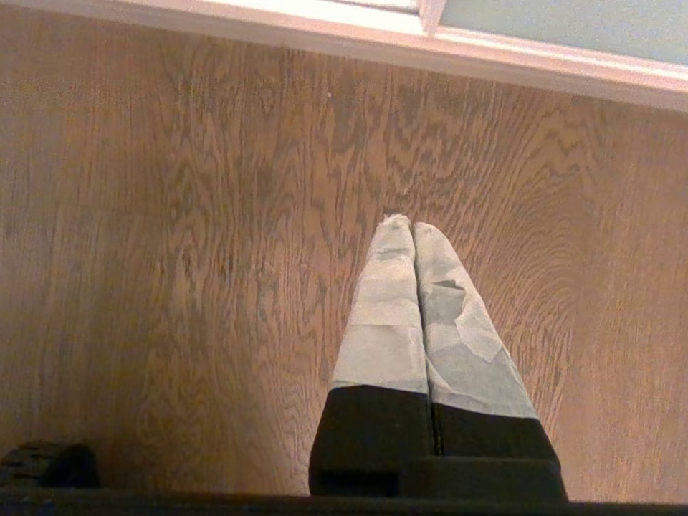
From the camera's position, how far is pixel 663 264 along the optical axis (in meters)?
0.550

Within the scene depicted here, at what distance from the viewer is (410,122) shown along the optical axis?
54.2 centimetres

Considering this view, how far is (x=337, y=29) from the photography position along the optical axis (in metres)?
0.483

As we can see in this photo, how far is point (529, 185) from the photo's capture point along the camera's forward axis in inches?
21.45

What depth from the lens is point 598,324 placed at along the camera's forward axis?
0.556 meters

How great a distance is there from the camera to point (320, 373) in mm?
561

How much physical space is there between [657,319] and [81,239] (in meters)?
0.707

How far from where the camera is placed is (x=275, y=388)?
56.3 centimetres

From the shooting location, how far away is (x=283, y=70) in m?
0.541

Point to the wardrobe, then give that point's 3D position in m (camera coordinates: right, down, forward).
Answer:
(550,60), at (0.213, -0.204, 0.466)

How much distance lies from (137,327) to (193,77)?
302 mm

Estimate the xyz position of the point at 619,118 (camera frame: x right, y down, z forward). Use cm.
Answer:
(33.1, -16.8, 53.8)

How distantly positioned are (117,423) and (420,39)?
561 millimetres

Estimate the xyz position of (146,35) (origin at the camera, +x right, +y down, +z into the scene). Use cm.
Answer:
(-22.7, -25.6, 54.2)

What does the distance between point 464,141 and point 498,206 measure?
0.286 feet
